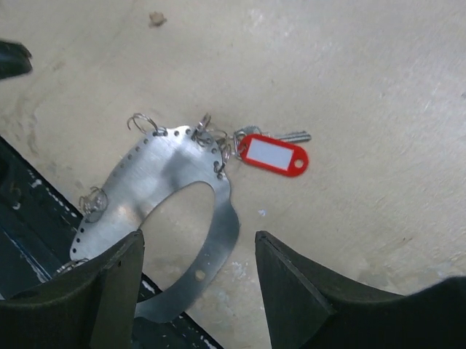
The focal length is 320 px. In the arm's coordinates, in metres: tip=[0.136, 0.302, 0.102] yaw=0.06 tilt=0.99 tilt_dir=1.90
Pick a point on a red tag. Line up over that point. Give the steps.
Red tag: pixel (267, 153)
Where the gripper would land: (244, 251)
Offset right in the picture ≈ 0.021 m
Offset up in the picture ≈ 0.067 m
Picture right, in the arm's axes = (cos(yaw), sin(yaw)) = (cos(0.06), sin(0.06)) = (0.998, 0.060)
Picture up, in the arm's axes = (-sin(yaw), cos(yaw)) = (-0.060, 0.998)
Move = offset right × picture right + offset up × picture up = 0.021 × (0.998, 0.060) + 0.067 × (-0.060, 0.998) = (0.017, 0.068) m
Goal = tip + move = (0.136, 0.302) + (0.017, 0.068) = (0.153, 0.370) m
Distance to move = √(0.017² + 0.068²) = 0.070 m
Lined up already (within 0.02 m)? 0.070 ≥ 0.02, so no
